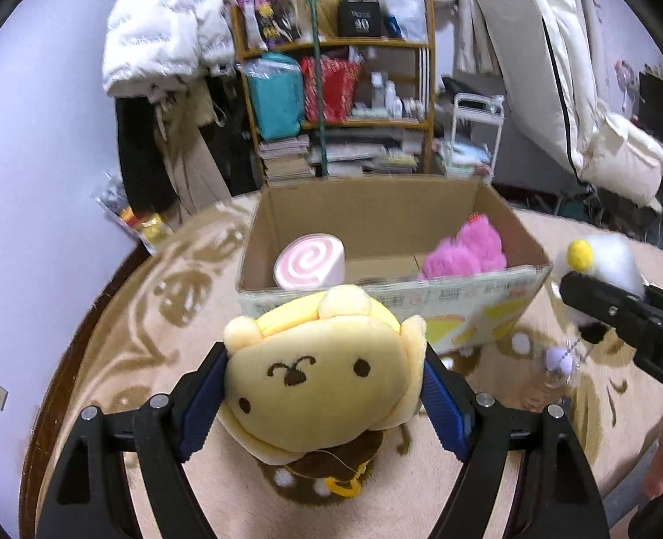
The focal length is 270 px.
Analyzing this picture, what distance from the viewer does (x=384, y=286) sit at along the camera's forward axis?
0.157 m

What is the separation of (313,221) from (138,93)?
72.6 centimetres

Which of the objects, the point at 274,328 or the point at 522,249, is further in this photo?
the point at 522,249

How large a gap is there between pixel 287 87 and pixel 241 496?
101.1cm

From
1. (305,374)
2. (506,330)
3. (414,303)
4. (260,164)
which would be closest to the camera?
(305,374)

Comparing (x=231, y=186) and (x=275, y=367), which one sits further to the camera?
(x=231, y=186)

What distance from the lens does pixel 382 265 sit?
326 millimetres

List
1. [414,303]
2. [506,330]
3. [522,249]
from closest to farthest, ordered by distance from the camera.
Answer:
1. [414,303]
2. [522,249]
3. [506,330]

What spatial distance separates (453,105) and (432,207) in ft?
2.200

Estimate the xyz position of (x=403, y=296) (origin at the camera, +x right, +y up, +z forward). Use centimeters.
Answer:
(4.5, -1.7, 16.3)

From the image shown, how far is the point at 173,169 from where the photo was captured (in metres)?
0.845

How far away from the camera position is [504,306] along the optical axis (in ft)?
0.628

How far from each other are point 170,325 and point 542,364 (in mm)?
440

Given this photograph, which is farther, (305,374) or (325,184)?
(325,184)

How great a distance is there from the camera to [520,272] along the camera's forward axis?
0.525ft

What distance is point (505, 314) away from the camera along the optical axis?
7.97 inches

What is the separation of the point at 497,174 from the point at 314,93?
106.8 centimetres

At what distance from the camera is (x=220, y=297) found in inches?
12.35

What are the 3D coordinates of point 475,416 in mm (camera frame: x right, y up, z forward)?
(45, -45, 66)

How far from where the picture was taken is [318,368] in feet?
0.295

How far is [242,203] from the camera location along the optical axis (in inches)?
20.05

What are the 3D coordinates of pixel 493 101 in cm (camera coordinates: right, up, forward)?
(54.6, 56.1, 65.0)

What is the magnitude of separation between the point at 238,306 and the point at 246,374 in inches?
8.66
